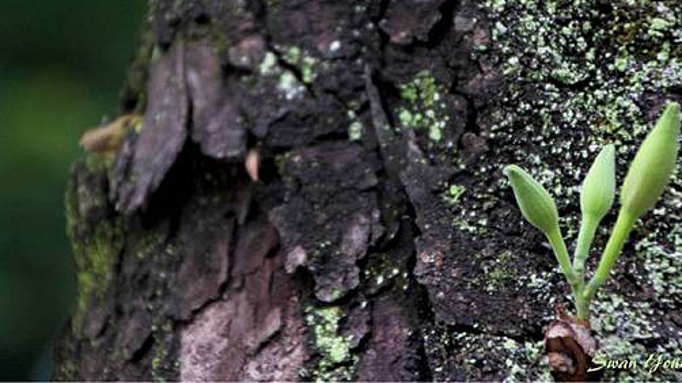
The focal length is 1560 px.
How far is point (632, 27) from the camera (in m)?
0.472
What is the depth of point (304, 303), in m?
0.472
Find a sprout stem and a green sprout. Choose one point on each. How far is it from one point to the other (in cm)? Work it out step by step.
Sprout stem: pixel (610, 253), depth ≈ 37.0 cm
Green sprout: pixel (602, 201), depth ≈ 38.6 cm
Difference in the image plane ≈ 1.1 cm
Depth difference = 38.6 − 37.0 = 1.6 cm
Total distance = √(difference in the image plane² + depth difference²) = √(1.1² + 1.6²) = 1.9 cm
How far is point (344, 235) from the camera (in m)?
0.473
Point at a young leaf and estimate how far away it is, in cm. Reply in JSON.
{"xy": [594, 203], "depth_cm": 38.6}
